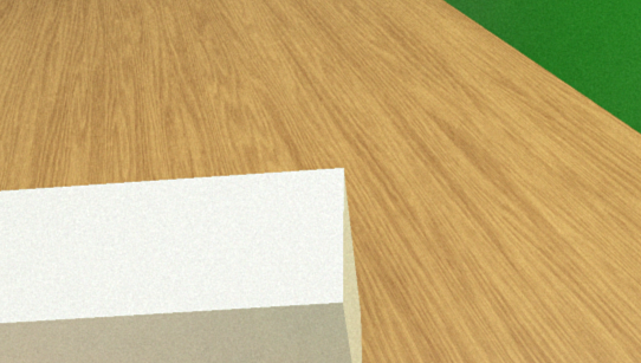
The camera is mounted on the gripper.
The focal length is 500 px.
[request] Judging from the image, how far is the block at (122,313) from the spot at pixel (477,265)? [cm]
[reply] 15.0
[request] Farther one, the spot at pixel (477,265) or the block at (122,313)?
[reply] spot at pixel (477,265)
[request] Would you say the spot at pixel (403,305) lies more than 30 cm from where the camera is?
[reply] No
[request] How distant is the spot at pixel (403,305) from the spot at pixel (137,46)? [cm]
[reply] 33.9
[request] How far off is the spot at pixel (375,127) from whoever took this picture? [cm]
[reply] 30.7
